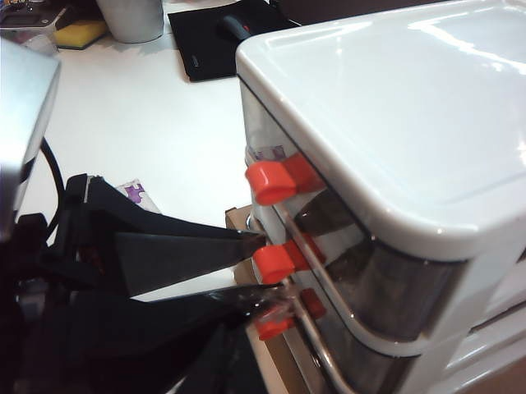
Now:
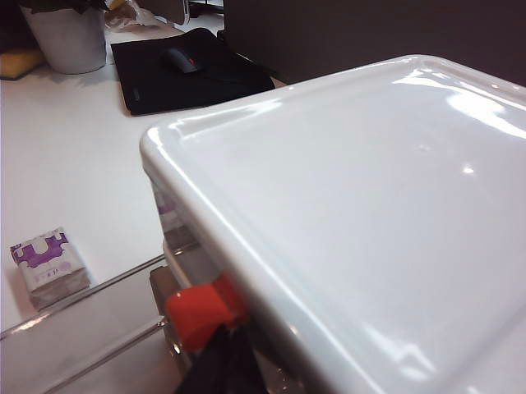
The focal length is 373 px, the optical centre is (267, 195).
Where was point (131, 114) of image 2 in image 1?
[191, 80]
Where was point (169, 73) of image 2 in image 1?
[225, 40]
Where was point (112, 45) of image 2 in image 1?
[169, 15]
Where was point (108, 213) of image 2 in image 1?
[175, 169]
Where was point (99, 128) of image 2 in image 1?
[161, 93]
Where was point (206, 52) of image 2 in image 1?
[260, 19]
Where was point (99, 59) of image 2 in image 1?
[157, 28]
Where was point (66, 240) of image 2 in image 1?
[143, 190]
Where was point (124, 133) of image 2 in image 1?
[185, 98]
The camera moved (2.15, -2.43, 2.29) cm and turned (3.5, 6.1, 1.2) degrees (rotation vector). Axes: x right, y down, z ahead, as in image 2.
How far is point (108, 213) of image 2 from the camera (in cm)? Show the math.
Same point in image 1: (175, 169)
Lens distortion: small
Corrected for the turn = (175, 169) rotated by (-3.5, -6.1, -1.2) degrees = (132, 194)
Parallax in x = 132 - 108 = 24 px
Pixels from centre = 132 - 267 = -135 px
Depth = (focal length × move right - pixels from centre × move ahead) / parallax = (373 × 2.15 - (-135) × 2.29) / 24 = (801.95 - (-309.15)) / 24 = 1111.1 / 24 = 46.3 cm
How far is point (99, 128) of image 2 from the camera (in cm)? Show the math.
Same point in image 1: (161, 93)
Lens distortion: small
Corrected for the turn = (161, 93) rotated by (-3.5, -6.1, -1.2) degrees = (117, 117)
Parallax in x = 117 - 99 = 18 px
Pixels from centre = 117 - 267 = -150 px
Depth = (focal length × move right - pixels from centre × move ahead) / parallax = (373 × 2.15 - (-150) × 2.29) / 18 = (801.95 - (-343.5)) / 18 = 1145.45 / 18 = 63.6 cm
